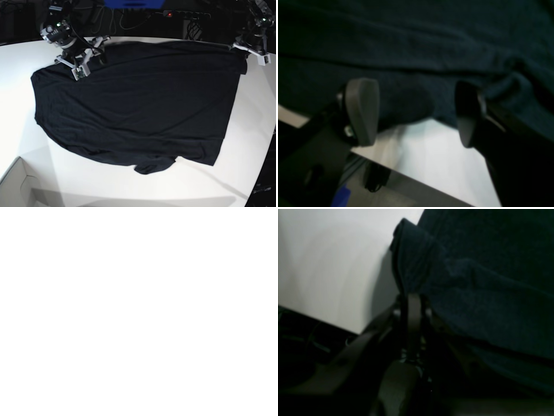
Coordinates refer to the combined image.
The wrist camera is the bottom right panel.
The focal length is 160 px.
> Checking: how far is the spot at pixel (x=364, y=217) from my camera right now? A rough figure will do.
Approx. 5in.
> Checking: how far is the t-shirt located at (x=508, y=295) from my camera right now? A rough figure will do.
Approx. 6in.
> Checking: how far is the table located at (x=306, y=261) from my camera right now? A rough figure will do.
Approx. 5in.
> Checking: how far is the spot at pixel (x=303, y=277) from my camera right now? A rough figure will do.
Approx. 5in.
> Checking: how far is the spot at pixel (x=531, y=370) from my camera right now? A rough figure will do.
Approx. 6in.
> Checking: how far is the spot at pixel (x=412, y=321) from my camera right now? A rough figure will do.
Approx. 4in.
